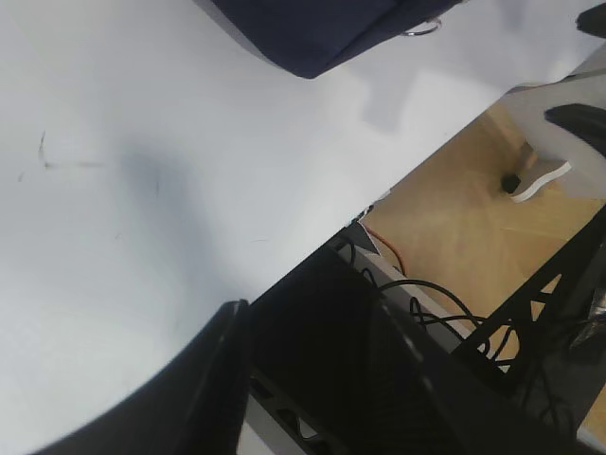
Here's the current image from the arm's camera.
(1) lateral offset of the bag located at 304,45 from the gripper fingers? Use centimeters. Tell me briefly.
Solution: Something like 0.3 cm left.
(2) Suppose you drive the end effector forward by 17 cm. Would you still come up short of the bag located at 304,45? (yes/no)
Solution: yes
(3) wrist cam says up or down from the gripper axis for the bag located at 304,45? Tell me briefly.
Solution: Up.
